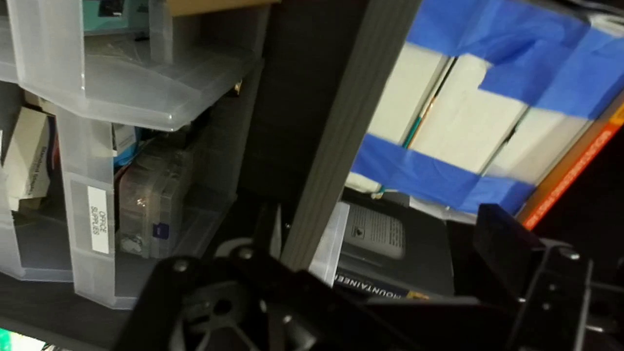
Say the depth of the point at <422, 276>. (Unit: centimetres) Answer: 52.8 cm
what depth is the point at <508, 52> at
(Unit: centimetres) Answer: 27.4 cm
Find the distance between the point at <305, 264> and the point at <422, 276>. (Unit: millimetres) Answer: 301 mm
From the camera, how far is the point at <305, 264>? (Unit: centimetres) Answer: 29.0 cm
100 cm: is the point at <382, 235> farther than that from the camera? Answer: No
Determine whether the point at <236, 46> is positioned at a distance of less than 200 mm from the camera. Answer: No
